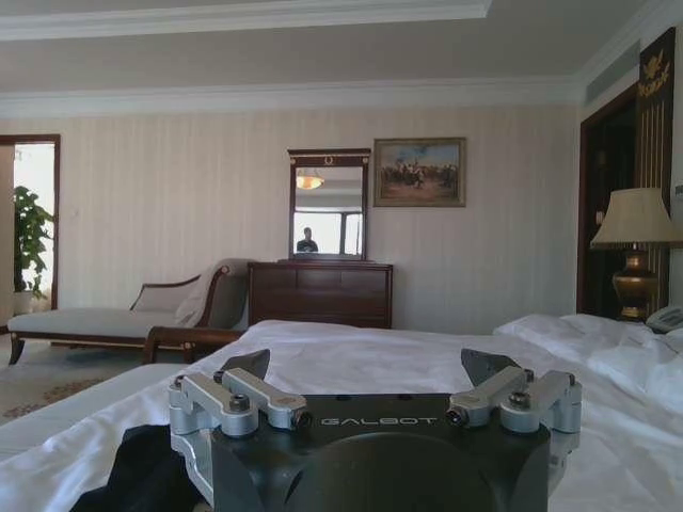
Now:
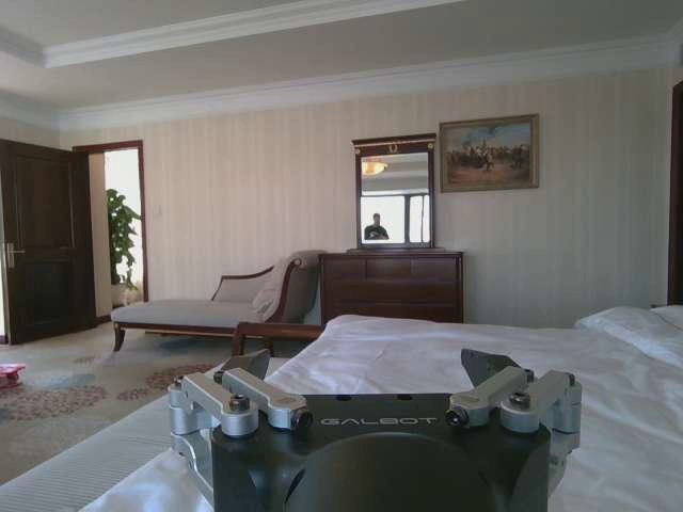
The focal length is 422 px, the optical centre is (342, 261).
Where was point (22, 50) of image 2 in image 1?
out of view
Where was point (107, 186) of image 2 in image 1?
[16, 182]
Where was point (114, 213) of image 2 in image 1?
[23, 214]
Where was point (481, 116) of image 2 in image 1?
[414, 136]
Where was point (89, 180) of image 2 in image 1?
out of view
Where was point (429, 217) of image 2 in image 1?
[361, 231]
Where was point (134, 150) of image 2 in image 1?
[50, 145]
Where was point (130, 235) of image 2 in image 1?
[42, 238]
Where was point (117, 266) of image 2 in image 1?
[24, 271]
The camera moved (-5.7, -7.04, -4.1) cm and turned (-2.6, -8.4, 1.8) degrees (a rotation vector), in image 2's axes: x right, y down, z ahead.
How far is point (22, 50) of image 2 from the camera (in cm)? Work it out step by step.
Same point in image 1: out of view, so can't triangulate
Depth ≈ 329.5 cm
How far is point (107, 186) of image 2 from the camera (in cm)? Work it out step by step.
Same point in image 1: (16, 182)
Lens distortion: small
Corrected for the turn = (16, 182) rotated by (2.6, 8.4, -1.8) degrees = (101, 179)
Disparity in y = 179 - 186 = -7 px, too small to triangulate
Depth ≈ 483.5 cm
